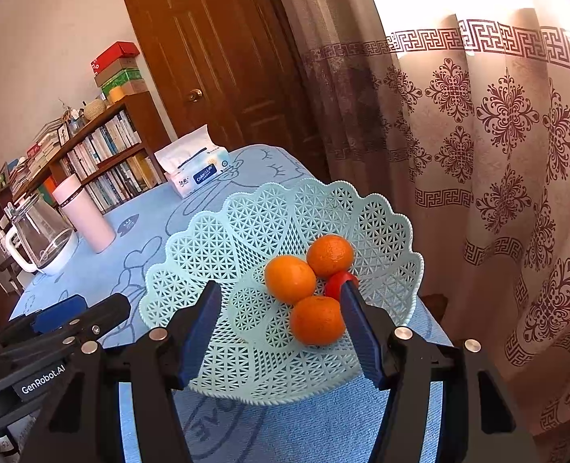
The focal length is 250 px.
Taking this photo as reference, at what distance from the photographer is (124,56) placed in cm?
82.3

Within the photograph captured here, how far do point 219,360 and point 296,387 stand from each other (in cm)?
6.5

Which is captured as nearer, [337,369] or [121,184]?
[337,369]

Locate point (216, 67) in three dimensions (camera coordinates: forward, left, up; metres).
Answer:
(1.028, 0.348, 0.834)

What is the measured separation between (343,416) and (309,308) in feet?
0.25

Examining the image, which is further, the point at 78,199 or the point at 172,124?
the point at 172,124

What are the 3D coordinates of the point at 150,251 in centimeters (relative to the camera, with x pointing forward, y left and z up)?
(33.2, 20.1, -3.2)

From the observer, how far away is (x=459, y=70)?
338 millimetres

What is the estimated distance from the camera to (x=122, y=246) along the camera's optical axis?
0.38 metres

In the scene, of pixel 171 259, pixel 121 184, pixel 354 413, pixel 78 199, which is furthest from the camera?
pixel 121 184

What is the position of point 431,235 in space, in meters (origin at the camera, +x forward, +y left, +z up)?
(0.621, -0.418, -0.014)

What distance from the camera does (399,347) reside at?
0.230 feet

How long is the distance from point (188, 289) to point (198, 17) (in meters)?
1.34

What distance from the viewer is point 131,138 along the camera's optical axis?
105.3 cm

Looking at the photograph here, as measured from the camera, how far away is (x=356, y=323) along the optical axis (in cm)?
9.2

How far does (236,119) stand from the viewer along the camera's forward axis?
1.20 meters

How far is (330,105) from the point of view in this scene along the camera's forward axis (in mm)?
819

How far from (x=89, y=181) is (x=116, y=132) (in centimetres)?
39.1

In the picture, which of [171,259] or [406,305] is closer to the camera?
[406,305]

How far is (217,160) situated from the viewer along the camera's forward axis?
457 millimetres

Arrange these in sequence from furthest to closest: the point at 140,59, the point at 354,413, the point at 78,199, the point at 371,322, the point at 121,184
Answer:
the point at 121,184 → the point at 140,59 → the point at 78,199 → the point at 354,413 → the point at 371,322

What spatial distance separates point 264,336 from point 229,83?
1.26 metres

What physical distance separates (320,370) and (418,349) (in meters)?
0.08
